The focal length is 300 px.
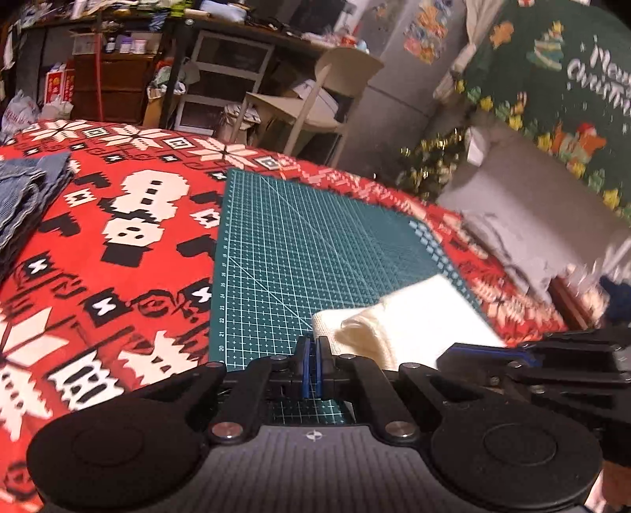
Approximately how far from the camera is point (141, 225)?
0.669 ft

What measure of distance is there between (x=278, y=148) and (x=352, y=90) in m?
0.562

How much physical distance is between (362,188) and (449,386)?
401 millimetres

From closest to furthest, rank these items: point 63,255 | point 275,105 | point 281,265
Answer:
1. point 63,255
2. point 281,265
3. point 275,105

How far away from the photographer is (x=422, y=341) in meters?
0.161

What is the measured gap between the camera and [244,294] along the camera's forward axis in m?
0.198

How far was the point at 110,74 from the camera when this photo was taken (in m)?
0.959

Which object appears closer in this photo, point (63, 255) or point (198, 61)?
point (63, 255)

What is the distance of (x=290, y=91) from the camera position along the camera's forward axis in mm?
1402

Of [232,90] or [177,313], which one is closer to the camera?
[177,313]

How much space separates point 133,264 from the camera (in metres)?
0.176

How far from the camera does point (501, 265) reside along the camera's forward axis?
1.457 feet

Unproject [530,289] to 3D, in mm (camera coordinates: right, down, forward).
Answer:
(373, 23, 409)

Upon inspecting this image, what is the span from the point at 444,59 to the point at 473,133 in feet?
1.702

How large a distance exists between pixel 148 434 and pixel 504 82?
62.41 inches

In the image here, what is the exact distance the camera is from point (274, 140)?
4.568ft

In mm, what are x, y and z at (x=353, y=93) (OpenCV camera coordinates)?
(148, -715, 986)

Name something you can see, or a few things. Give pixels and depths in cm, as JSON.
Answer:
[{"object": "mat", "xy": [308, 253], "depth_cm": 26.2}]
